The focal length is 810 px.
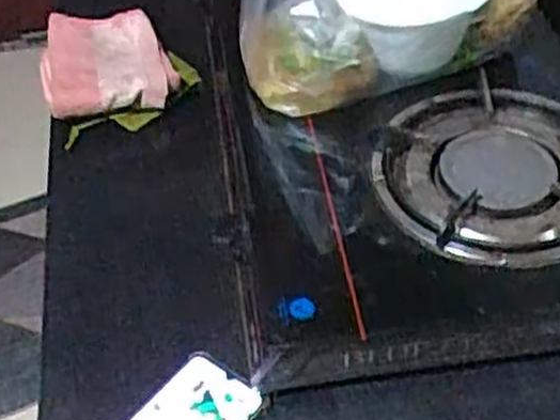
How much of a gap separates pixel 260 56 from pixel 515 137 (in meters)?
0.237

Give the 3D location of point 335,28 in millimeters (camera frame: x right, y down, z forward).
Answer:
(46, -153, 692)

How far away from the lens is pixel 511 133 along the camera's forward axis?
2.282 feet

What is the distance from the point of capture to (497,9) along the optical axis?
706mm

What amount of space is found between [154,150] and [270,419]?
377 millimetres

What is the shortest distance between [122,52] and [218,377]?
17.19 inches

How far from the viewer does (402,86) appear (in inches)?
29.41

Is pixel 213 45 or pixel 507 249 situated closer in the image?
pixel 507 249

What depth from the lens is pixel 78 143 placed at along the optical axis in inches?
34.78

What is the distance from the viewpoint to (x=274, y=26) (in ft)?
2.369

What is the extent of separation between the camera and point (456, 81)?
754 millimetres

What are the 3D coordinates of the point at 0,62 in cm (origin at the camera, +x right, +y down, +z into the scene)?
(-78.0, -41.1, 227.2)

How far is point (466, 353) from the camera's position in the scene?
619 mm

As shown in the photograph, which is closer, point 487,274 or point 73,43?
point 487,274

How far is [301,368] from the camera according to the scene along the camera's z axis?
61.1cm

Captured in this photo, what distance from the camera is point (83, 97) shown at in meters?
0.876

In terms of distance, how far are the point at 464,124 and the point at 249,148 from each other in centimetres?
22.8

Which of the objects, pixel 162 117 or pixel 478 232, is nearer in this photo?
pixel 478 232

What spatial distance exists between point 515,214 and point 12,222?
60.85 inches

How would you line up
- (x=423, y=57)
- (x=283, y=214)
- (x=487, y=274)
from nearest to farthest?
(x=487, y=274) < (x=423, y=57) < (x=283, y=214)

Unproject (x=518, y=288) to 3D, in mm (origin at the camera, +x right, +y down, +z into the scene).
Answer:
(173, 56, 585)

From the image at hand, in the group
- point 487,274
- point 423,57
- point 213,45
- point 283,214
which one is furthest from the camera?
point 213,45

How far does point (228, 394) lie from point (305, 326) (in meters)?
0.091
